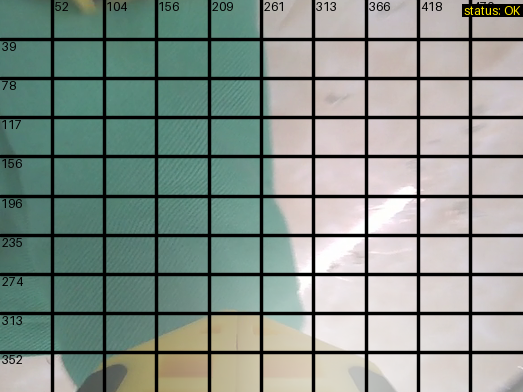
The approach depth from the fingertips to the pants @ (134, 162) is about 3.3 cm.
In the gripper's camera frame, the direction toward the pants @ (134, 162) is up.
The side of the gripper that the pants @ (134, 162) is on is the left.
